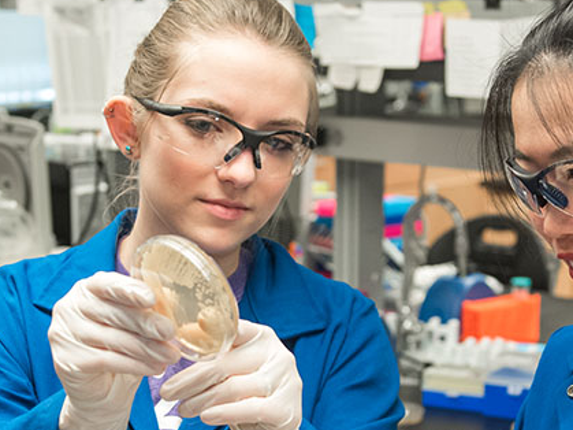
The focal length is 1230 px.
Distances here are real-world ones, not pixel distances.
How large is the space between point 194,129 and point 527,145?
1.05ft

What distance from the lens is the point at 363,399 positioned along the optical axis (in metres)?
1.30

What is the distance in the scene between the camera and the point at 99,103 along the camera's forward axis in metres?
2.80

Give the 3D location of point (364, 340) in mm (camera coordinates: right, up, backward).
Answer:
(85, -137, -1348)

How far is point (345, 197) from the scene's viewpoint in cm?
250

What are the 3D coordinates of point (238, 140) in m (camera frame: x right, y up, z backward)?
(-0.05, 0.07, -1.19)

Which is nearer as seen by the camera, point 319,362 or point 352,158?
point 319,362

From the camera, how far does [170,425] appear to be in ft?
4.23

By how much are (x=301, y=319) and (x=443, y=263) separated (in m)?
2.66

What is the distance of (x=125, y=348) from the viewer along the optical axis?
103cm

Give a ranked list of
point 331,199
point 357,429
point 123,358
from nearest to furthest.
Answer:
point 123,358 < point 357,429 < point 331,199

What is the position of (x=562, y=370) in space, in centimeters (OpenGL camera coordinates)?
(29, -16, -131)

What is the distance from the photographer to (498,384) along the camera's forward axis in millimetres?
2290

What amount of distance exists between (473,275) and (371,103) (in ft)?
1.63

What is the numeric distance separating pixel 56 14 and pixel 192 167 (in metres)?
1.72

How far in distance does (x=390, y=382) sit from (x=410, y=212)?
4.06 ft

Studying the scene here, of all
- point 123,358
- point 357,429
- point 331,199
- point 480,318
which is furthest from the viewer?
point 331,199

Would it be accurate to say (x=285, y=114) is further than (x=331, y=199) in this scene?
No

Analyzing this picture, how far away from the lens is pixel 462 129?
7.10 feet

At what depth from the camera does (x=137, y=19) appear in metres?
2.55

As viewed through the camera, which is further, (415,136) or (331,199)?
(331,199)

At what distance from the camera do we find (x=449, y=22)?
7.06 feet

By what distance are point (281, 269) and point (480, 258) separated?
2.64m
